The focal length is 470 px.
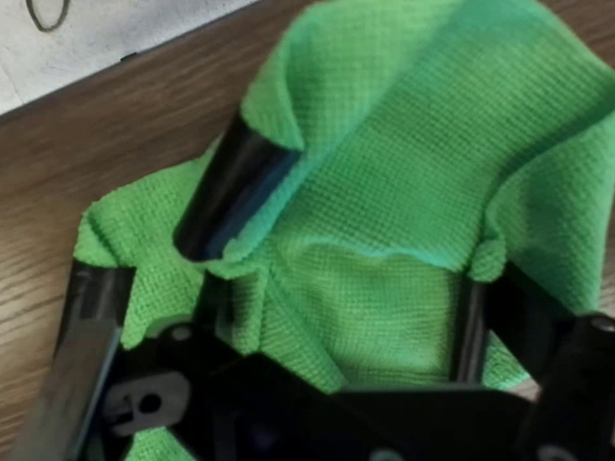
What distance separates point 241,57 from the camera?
148 mm

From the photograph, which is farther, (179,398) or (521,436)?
(179,398)

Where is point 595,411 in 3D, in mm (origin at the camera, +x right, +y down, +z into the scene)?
(50, 31, 84)

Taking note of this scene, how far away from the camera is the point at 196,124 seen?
15.2 cm

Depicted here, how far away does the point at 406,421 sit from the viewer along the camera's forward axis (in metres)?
0.088

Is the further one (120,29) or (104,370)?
(120,29)

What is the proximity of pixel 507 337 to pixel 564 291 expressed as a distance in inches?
0.91

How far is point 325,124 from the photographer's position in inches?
4.69

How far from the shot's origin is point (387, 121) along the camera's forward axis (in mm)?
135

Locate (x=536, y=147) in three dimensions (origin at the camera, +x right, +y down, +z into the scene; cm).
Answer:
(6.4, -2.3, 13.5)

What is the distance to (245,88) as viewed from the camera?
0.150 metres

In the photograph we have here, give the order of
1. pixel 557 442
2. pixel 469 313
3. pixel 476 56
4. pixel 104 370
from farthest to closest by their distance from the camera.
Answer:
pixel 469 313, pixel 476 56, pixel 104 370, pixel 557 442

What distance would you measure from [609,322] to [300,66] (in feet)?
0.324

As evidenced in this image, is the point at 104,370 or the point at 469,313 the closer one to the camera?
the point at 104,370

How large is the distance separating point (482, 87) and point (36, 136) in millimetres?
138

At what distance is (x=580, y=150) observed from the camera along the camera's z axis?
4.94 inches

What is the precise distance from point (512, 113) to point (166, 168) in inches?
4.17

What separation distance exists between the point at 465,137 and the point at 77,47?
2.843 feet

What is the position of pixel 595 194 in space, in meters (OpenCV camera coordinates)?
(0.075, -0.009, 0.127)

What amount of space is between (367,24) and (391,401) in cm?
8.6

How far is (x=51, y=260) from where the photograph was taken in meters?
0.162

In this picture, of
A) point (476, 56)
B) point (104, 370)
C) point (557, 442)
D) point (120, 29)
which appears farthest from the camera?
point (120, 29)

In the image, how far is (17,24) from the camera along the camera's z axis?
31.21 inches
